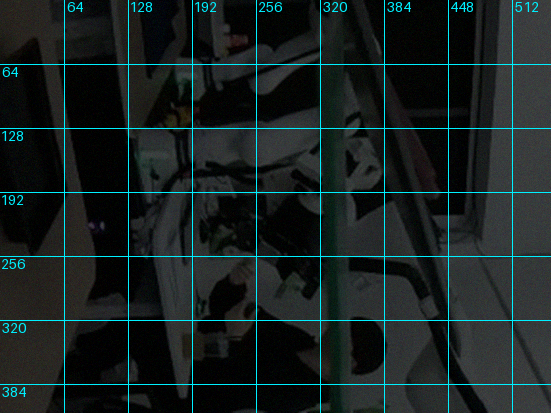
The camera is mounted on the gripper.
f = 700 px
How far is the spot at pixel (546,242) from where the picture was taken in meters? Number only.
5.25
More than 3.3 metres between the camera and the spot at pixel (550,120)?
yes
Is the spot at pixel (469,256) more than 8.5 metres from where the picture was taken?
no
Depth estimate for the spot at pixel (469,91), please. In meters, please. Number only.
4.88
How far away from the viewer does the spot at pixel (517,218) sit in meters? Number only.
5.13
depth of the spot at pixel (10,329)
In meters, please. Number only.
0.65
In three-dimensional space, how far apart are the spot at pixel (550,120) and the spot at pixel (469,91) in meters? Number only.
0.63
